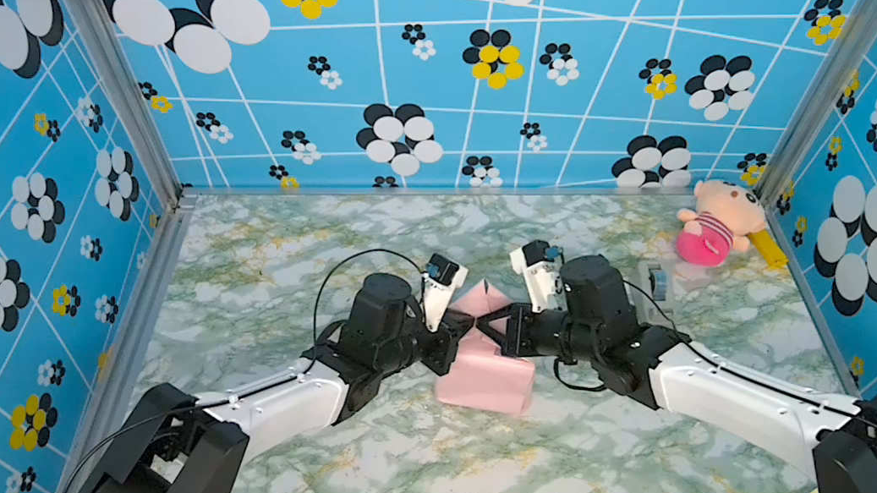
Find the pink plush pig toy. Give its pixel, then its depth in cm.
(724, 217), 109.5 cm
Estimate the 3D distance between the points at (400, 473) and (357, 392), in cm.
27.0
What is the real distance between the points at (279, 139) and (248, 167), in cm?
10.1
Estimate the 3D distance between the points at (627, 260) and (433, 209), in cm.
37.4
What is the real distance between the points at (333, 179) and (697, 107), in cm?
69.8
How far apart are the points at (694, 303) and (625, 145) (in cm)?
32.8
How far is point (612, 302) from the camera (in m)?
0.678
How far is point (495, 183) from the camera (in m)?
1.276
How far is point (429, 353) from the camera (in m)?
0.792
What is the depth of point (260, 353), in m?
1.007
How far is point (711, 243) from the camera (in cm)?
106.5
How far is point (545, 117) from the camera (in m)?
1.145
